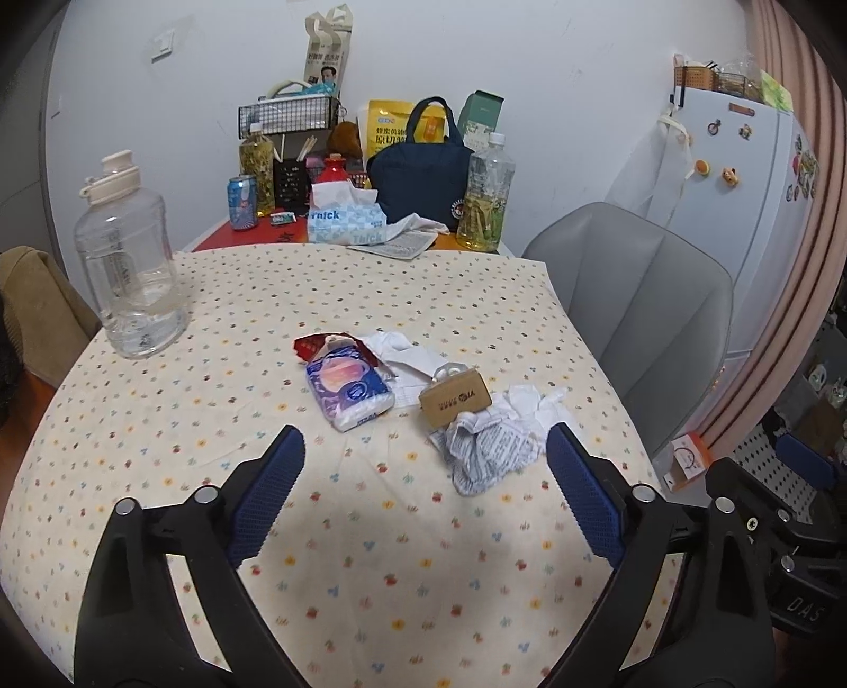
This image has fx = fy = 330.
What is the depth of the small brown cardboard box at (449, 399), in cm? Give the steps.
Actual size ≈ 4.8 cm
Endpoints: (423, 412), (485, 384)
Apparent size = √((485 − 423)² + (412 − 384)²) = 68 px
Distance from the camera = focal length × actual size ÷ apparent size = 330 × 4.8 ÷ 68 = 23.3 cm
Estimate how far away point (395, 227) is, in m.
0.61
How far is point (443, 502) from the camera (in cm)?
21.5
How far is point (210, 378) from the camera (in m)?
0.27
